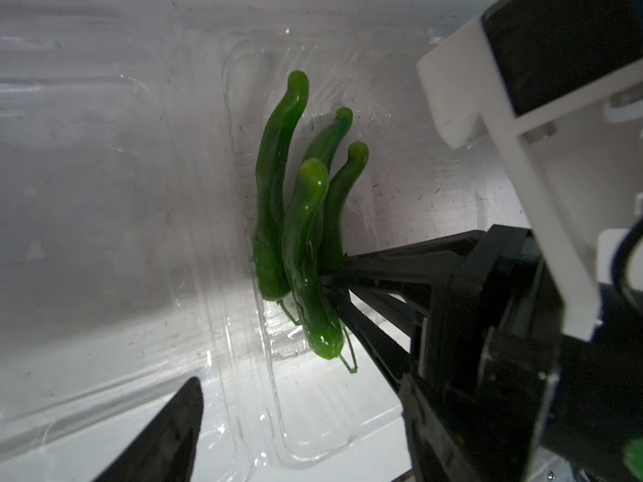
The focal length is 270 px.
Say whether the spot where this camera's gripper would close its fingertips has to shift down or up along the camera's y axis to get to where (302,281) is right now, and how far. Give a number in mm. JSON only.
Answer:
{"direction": "up", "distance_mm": 29}

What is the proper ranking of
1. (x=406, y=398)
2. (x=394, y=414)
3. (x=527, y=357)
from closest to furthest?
1. (x=527, y=357)
2. (x=406, y=398)
3. (x=394, y=414)

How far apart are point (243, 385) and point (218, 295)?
0.055m

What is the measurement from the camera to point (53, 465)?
0.401 ft

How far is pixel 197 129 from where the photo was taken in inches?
5.30

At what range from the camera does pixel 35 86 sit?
0.105 meters

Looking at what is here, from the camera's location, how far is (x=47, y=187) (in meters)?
0.110

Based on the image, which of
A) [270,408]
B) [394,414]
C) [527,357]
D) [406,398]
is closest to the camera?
[527,357]

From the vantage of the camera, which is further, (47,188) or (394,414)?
(394,414)

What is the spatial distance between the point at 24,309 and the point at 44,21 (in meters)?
0.119

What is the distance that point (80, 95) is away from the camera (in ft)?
0.367

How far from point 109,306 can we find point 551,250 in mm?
175

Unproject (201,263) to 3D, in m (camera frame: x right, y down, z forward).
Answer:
(-0.066, 0.011, 0.143)

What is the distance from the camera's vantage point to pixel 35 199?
0.109 m

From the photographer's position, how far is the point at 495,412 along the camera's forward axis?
72mm

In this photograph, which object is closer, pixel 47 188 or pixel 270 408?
pixel 47 188

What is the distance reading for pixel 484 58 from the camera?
0.078 metres

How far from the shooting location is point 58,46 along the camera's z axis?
0.107 m

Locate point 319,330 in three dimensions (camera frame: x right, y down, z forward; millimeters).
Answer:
(-2, 45, 147)

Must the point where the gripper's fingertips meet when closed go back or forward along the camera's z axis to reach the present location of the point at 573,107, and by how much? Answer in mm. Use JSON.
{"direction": "back", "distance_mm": 26}

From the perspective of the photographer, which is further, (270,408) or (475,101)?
(270,408)

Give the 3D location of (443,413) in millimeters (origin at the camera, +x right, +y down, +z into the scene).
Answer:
(33, 44, 78)

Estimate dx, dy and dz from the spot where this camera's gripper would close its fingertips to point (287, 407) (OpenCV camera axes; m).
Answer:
(-0.014, 0.052, 0.080)

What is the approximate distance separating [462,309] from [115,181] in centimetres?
15.5

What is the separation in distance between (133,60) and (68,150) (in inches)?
1.97

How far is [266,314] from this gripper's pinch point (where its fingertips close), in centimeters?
7.2

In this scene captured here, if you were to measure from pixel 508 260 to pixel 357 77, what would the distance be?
5.21 inches
